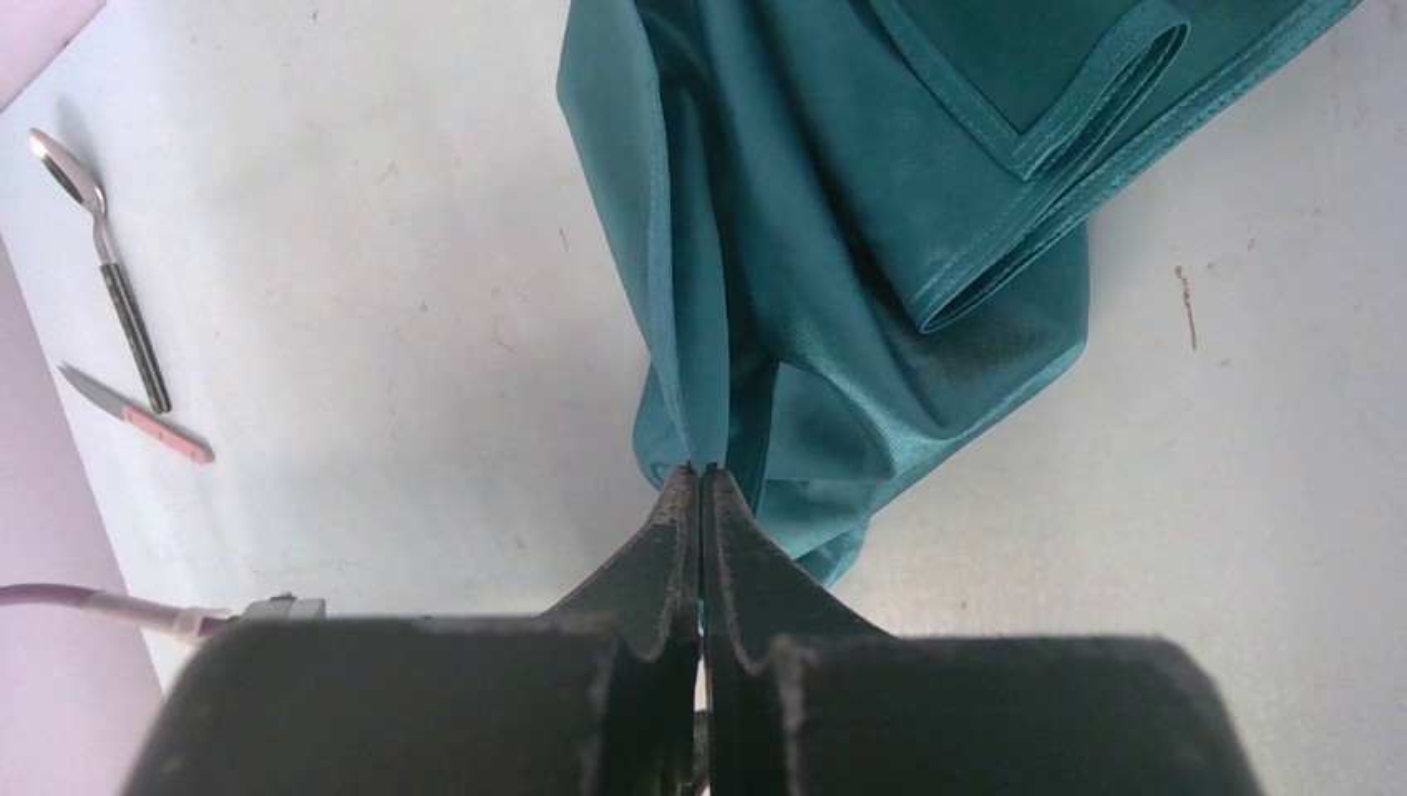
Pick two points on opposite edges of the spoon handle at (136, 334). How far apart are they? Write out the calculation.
Physical span ≈ 11.5 cm
Edges: (110, 263), (164, 411)
Span in pixels = sqrt((164 - 110)^2 + (411 - 263)^2) = 158 px
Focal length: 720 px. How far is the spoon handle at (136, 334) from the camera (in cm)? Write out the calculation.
Distance from the camera = focal length * physical span / span in pixels = 720 * 11.5 / 158 = 52.4 cm
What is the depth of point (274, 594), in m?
0.530
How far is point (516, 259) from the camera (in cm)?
33.9
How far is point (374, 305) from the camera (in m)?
0.397
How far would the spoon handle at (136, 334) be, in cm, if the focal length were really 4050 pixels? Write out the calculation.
Distance from the camera = focal length * physical span / span in pixels = 4050 * 11.5 / 158 = 294.8 cm
